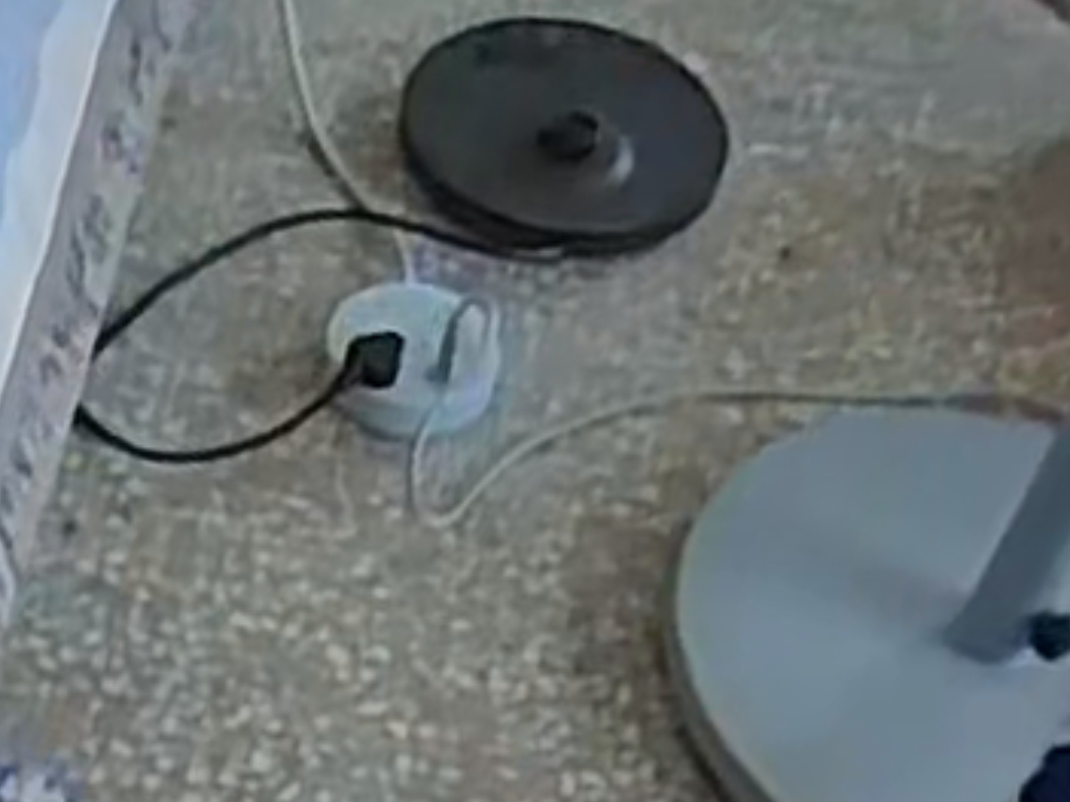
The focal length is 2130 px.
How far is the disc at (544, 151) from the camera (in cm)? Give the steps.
Endpoints: (397, 133), (729, 133)
True span ≈ 21.1 cm
Apparent span = 729 - 397 = 332 px
Depth = focal length · true span / apparent span = 2130 · 21.1 / 332 = 135.4 cm
